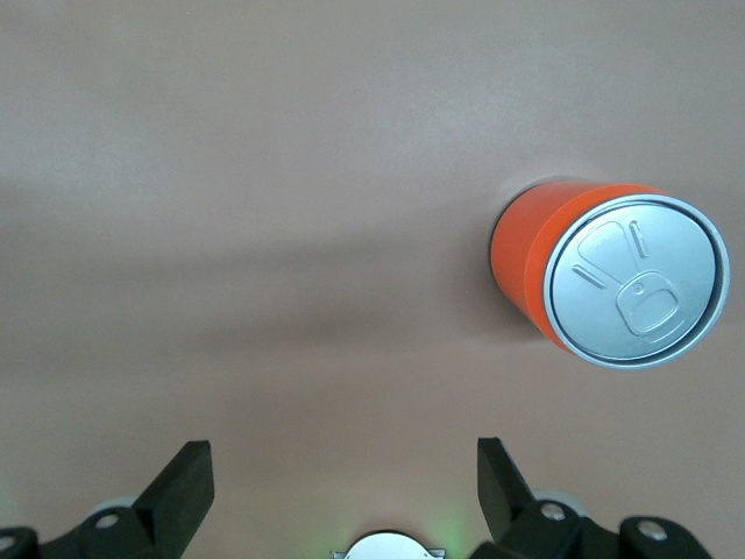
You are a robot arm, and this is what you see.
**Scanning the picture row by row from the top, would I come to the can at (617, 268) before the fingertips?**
Yes.

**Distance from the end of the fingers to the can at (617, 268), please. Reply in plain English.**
Measured at the fingertips, my distance to the can at (617, 268) is 33.7 centimeters.

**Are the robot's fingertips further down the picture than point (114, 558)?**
No.

